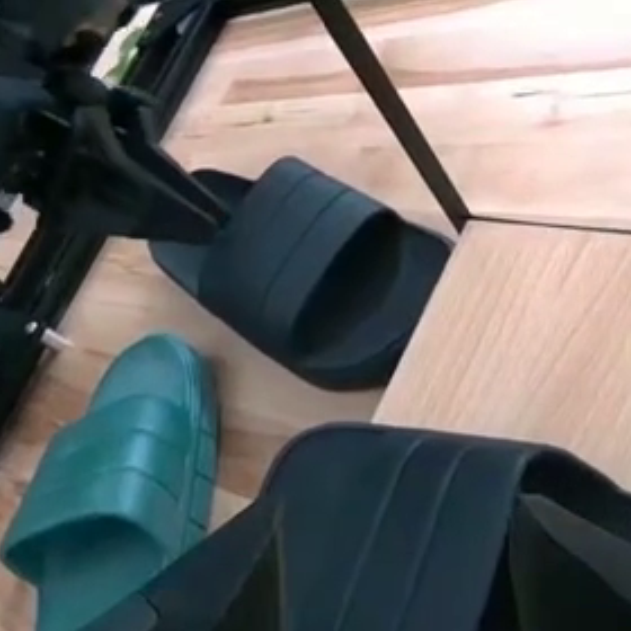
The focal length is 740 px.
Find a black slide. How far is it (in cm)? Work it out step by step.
Position in the image: (316, 269)
Edges: (252, 343), (338, 182)
Apparent size = √((338 − 252)² + (343 − 182)²) = 183 px
True size ≈ 9.0 cm
Distance from the camera = focal length × true size / apparent size = 740 × 9.0 / 183 = 36.4 cm
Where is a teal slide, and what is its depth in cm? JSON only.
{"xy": [111, 517], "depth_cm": 34.2}
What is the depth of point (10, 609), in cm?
44.6
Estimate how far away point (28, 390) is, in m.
0.538
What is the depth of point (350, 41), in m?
0.239
